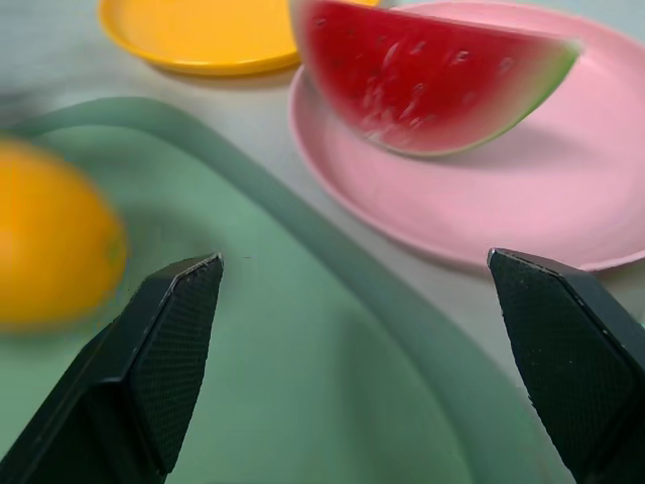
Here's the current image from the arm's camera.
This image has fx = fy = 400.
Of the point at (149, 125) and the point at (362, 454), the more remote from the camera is the point at (149, 125).
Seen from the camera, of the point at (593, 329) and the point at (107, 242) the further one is the point at (107, 242).
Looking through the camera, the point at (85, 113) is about 238 mm away.
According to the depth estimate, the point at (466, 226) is 180 mm from the camera.
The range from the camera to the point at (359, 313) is 156 mm.
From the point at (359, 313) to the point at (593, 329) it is 96 mm.
